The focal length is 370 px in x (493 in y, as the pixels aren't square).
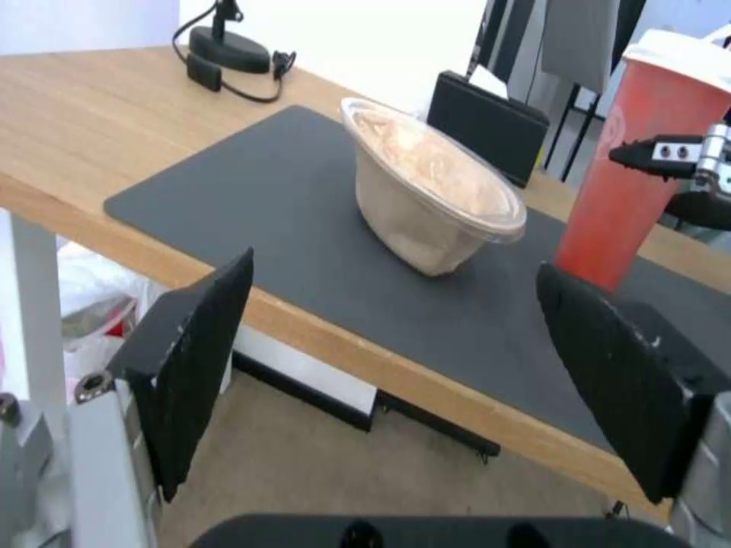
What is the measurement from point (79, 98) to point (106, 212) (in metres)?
0.186

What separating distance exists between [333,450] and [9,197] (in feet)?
3.166

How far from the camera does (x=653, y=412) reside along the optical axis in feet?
0.269

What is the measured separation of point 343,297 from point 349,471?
0.903 m

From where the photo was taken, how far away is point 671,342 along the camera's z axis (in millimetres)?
85

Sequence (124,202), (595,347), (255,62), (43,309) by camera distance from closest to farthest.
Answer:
(595,347) < (124,202) < (43,309) < (255,62)

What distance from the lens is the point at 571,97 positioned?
7.434 ft

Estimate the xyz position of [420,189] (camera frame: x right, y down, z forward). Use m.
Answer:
(0.039, -0.045, 0.259)

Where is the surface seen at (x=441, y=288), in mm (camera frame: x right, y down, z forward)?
(64, 9, 311)

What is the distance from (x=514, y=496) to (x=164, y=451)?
1301 millimetres

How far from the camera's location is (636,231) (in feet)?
1.038

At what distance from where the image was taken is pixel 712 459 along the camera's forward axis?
0.071 m

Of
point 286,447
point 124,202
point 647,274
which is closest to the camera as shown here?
point 124,202

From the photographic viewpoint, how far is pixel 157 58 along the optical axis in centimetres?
54.1

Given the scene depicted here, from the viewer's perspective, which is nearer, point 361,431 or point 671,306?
point 671,306

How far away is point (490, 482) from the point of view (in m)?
1.176

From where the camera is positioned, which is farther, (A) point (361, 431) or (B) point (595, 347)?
(A) point (361, 431)

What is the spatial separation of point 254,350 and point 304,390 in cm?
18.9

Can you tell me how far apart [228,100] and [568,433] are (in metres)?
0.490

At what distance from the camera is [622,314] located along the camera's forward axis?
0.092 m

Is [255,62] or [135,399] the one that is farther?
[255,62]

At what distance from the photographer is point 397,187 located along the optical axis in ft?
0.921

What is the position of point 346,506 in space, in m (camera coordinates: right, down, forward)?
(-0.051, 0.474, 1.003)
